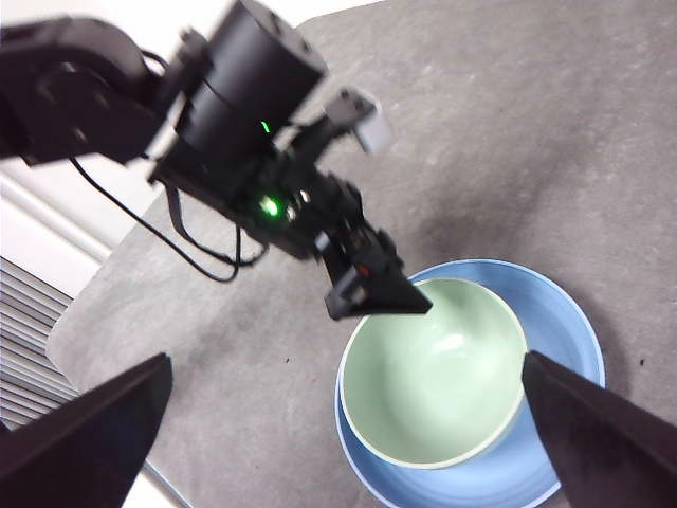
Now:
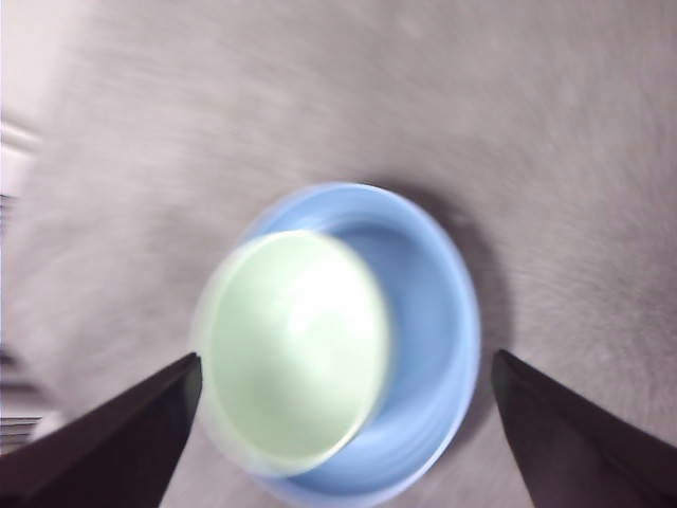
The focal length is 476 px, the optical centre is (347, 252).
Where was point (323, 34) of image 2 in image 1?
[370, 161]
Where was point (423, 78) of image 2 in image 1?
[433, 185]
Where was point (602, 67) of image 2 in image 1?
[541, 179]
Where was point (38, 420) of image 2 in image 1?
hidden
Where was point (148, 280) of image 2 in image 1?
[210, 315]
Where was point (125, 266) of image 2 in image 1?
[192, 306]
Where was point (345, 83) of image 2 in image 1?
[381, 188]
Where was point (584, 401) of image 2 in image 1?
on the gripper
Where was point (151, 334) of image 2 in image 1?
[205, 353]
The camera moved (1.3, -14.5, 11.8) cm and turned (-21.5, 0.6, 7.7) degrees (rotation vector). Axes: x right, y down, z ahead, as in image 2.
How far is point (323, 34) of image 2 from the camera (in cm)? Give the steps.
Match in image 1: (370, 161)
Lens distortion: small
Corrected for the turn = (370, 161) rotated by (21.5, -0.6, -7.7) degrees = (340, -51)
Disparity in y = -51 − 34 = -85 px
Pixels from centre = -51 − 252 = -303 px
Depth = (focal length × move down − pixels from centre × move ahead) ÷ disparity = (476 × (-14.5) − (-303) × 11.8) ÷ (-85) = (-6902 − (-3575.4)) ÷ (-85) = -3326.6 ÷ (-85) = 39.1 cm
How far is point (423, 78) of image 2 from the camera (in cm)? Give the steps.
Match in image 1: (433, 185)
Lens distortion: small
Corrected for the turn = (433, 185) rotated by (21.5, -0.6, -7.7) degrees = (415, -30)
Disparity in y = -30 − 78 = -108 px
Pixels from centre = -30 − 252 = -282 px
Depth = (focal length × move down − pixels from centre × move ahead) ÷ disparity = (476 × (-14.5) − (-282) × 11.8) ÷ (-108) = (-6902 − (-3327.6)) ÷ (-108) = -3574.4 ÷ (-108) = 33.1 cm
